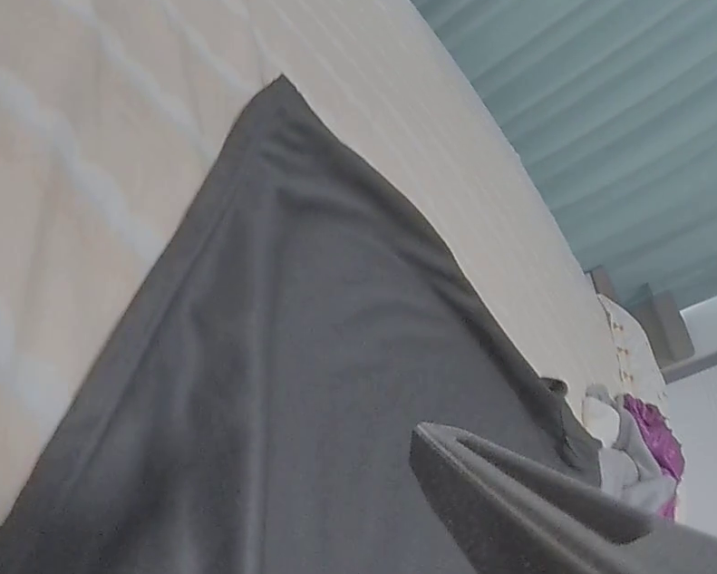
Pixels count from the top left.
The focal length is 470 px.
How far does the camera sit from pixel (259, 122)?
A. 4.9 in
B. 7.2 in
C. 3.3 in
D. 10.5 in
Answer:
D. 10.5 in
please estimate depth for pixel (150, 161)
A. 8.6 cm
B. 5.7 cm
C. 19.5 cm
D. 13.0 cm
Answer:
C. 19.5 cm
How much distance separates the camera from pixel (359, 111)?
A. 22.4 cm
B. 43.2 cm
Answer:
B. 43.2 cm
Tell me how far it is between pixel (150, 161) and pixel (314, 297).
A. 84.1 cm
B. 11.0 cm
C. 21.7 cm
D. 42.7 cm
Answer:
B. 11.0 cm
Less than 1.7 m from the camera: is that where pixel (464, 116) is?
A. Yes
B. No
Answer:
A. Yes
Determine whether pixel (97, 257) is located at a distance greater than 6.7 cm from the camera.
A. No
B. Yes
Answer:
B. Yes
